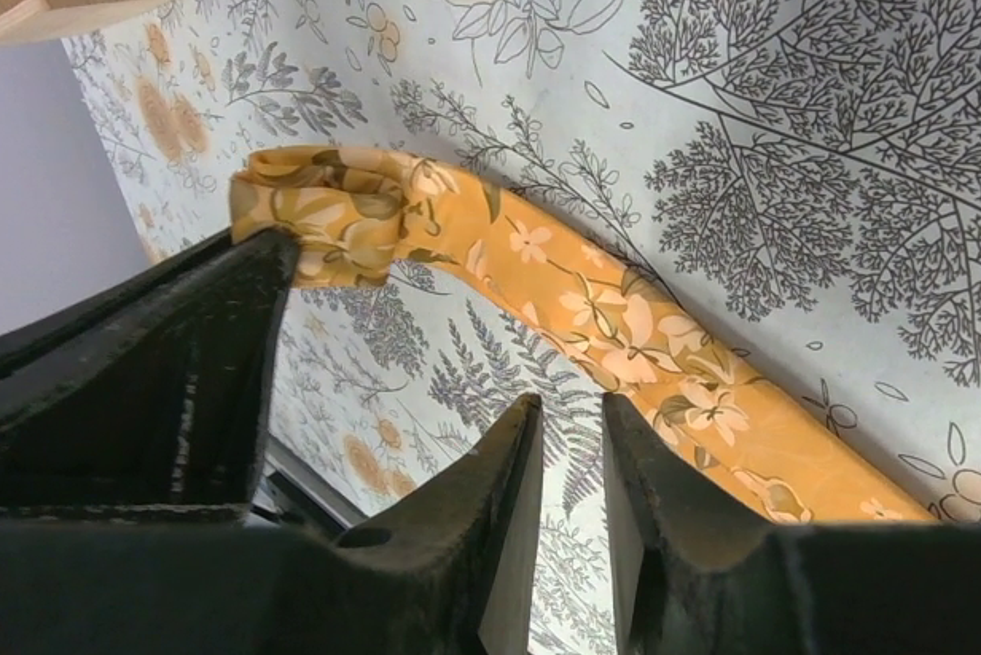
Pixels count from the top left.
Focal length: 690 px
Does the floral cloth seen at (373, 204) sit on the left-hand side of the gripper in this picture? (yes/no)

Yes

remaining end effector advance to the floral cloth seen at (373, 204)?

~8.1 cm

